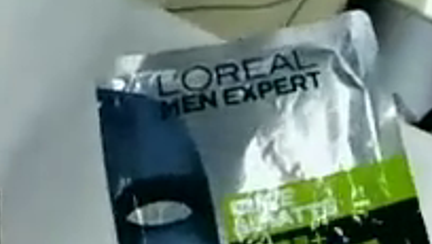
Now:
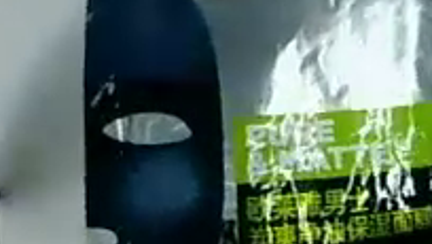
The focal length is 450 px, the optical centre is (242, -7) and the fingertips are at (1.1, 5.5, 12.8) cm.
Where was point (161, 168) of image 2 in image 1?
[173, 239]
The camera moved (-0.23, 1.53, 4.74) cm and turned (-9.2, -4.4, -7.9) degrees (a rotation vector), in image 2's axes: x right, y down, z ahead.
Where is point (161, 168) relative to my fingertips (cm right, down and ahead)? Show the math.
In image 1: (173, 239)
Lens distortion: too large to triangulate
Estimated depth ~ 11.1 cm
Right of the camera ~ -2.2 cm
Down from the camera ~ 4.6 cm
Offset = (right, down, depth) - fingertips = (-2.2, 4.6, 11.1) - (1.1, 5.5, 12.8) = (-3.3, -0.9, -1.7) cm
Would closing now pinch that exact spot? maybe
